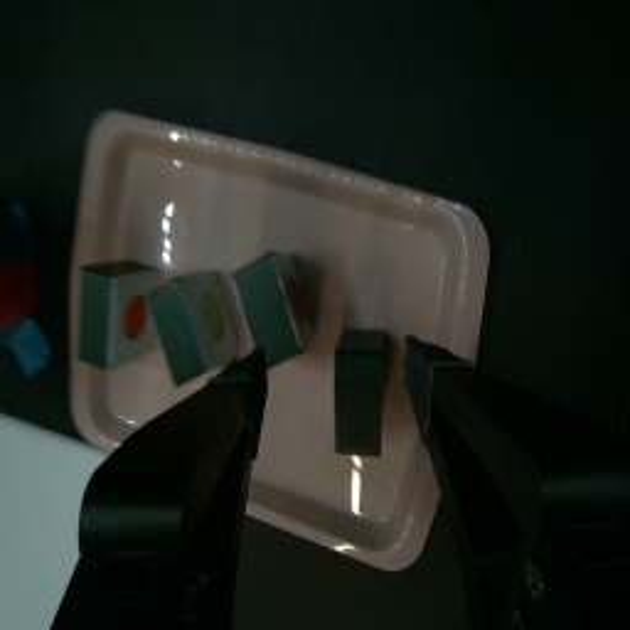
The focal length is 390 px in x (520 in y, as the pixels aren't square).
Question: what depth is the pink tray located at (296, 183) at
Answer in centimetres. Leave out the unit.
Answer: 22.0

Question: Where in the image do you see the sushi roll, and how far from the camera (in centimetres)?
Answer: Sushi roll not visible.

